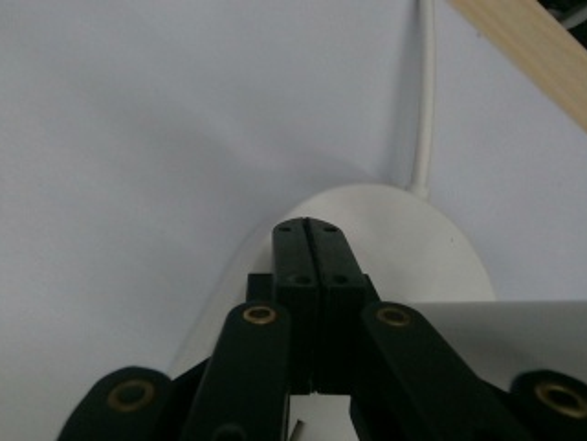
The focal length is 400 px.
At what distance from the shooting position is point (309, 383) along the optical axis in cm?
7.8

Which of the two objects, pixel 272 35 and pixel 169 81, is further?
pixel 272 35

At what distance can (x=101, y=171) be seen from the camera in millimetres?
131

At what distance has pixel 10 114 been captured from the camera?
122 mm

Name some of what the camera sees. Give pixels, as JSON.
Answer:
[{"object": "white cable", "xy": [424, 101]}]

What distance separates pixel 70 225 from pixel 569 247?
9.30 inches

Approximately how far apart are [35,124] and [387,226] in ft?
0.395

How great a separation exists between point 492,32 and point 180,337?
0.229 meters

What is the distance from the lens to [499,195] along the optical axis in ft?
0.674

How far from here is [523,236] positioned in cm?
20.7

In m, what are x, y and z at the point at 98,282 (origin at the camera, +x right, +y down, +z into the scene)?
(-0.063, 0.020, 0.123)

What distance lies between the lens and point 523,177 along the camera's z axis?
21.5 cm

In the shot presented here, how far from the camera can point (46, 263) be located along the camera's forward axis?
11.8 cm

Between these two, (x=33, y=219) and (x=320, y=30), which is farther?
(x=320, y=30)

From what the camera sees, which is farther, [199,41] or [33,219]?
[199,41]

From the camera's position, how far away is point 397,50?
197 mm

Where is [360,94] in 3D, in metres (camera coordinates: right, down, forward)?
(0.030, -0.056, 0.182)

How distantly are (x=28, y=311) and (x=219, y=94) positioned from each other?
0.100m
